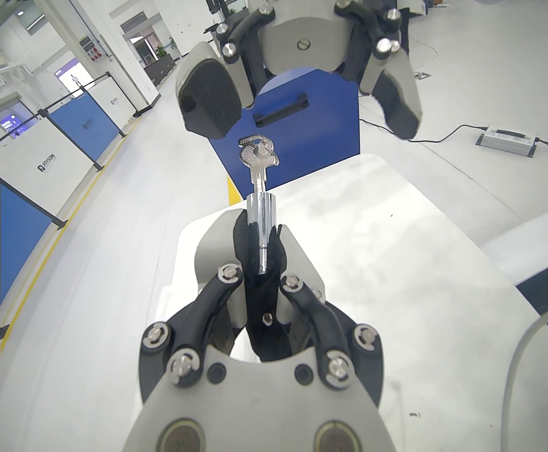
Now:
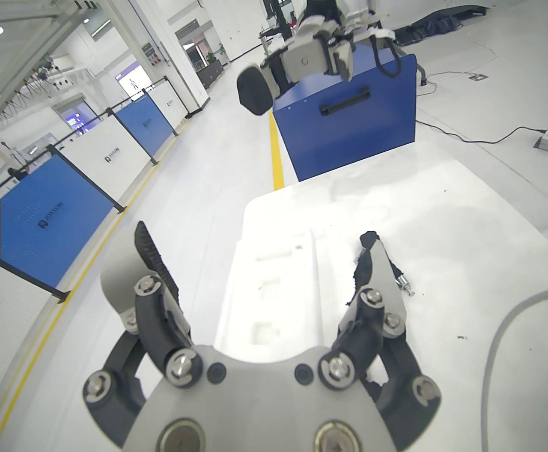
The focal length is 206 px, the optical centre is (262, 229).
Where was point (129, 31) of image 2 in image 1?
[66, 24]
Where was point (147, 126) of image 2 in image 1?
[87, 127]
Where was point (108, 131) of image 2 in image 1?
[41, 135]
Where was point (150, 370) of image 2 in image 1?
[101, 413]
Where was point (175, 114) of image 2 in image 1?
[121, 113]
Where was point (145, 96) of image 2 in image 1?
[84, 94]
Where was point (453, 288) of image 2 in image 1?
[403, 345]
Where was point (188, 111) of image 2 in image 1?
[136, 109]
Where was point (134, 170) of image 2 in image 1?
[74, 178]
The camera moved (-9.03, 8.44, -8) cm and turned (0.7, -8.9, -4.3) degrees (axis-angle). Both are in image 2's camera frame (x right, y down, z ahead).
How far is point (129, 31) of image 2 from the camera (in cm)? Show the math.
Match in image 1: (66, 24)
Lens distortion: too large to triangulate
Depth: about 432.3 cm
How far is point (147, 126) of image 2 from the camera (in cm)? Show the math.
Match in image 1: (87, 127)
Lens distortion: too large to triangulate
Depth: about 410.4 cm
